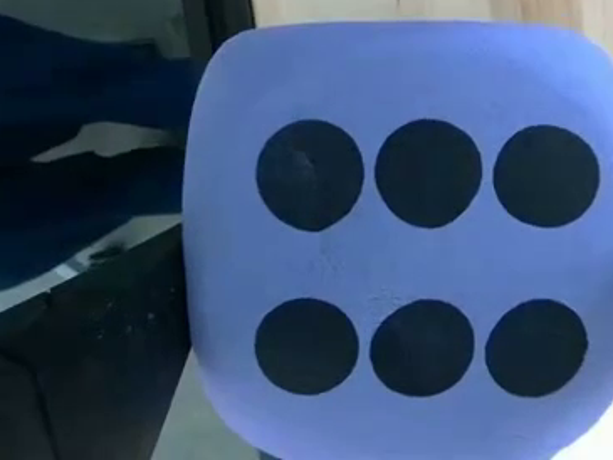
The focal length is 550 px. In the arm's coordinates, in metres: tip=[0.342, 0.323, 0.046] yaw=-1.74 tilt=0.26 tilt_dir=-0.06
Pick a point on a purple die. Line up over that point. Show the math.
Purple die: pixel (413, 234)
Going straight down, the gripper lands at: (422, 248)
Gap right in the image ≈ -0.003 m
Gap up in the image ≈ 0.009 m
Image right, in the arm's axes = (cos(yaw), sin(yaw)) = (cos(-1.74), sin(-1.74)) = (-0.168, -0.986)
Image up, in the arm's axes = (-sin(yaw), cos(yaw)) = (0.986, -0.168)
Move = gap right × image right + gap up × image up = -0.003 × (-0.168, -0.986) + 0.009 × (0.986, -0.168) = (0.009, 0.001) m
Goal = tip + move = (0.342, 0.323) + (0.009, 0.001) = (0.351, 0.324) m
Distance to move = √(0.009² + 0.001²) = 0.009 m
Lined up before moving (within 0.02 m)? 0.009 < 0.02, so yes
